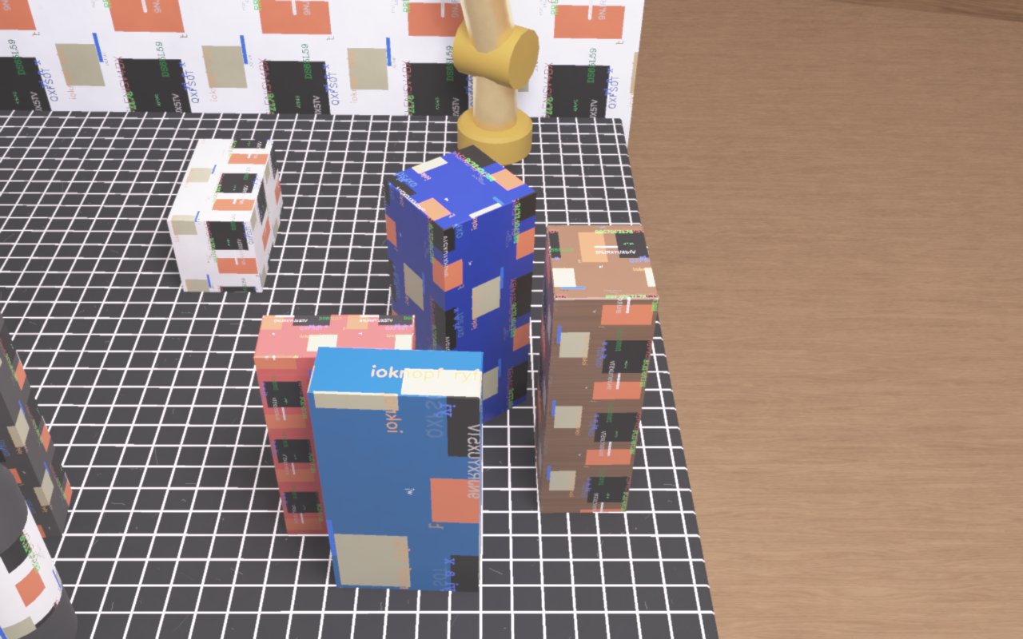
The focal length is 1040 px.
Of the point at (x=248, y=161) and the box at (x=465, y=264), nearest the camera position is the box at (x=465, y=264).
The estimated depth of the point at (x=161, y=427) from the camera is 811 millimetres.
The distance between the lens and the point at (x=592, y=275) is 639 millimetres.
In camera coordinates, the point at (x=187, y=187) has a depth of 918 millimetres.
